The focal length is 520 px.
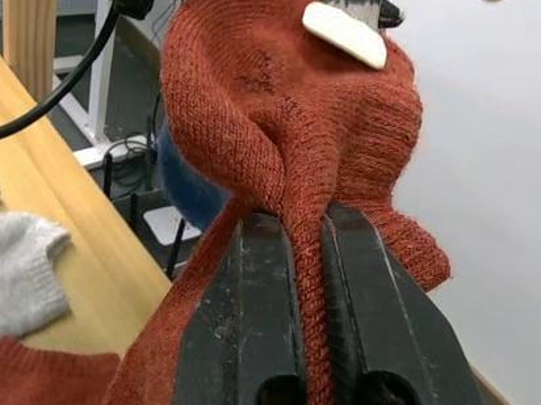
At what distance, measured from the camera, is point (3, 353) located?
27.6 centimetres

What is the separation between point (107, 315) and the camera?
31.6 cm

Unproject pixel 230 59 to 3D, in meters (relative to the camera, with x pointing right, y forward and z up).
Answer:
(-0.008, 0.106, 0.030)

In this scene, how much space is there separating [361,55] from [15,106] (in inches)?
16.16

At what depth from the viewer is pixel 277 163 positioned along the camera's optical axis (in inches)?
3.70

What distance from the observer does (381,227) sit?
0.103 metres

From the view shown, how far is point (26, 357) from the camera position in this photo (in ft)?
0.904

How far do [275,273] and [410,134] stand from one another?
0.177 feet

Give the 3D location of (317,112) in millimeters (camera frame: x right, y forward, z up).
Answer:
(9, 103, 18)

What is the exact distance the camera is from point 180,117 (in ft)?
0.294

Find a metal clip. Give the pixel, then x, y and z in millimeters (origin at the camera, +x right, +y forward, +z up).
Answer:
(346, 9), at (20, 129, 50)

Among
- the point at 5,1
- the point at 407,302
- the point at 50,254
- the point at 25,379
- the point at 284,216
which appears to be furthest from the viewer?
the point at 5,1

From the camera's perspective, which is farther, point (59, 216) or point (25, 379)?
point (59, 216)

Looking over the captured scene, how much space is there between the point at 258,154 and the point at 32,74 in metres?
0.497

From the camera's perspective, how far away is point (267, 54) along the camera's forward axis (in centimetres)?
11.1

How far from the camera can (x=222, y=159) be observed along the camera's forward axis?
0.090 meters

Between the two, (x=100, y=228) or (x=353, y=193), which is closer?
(x=353, y=193)
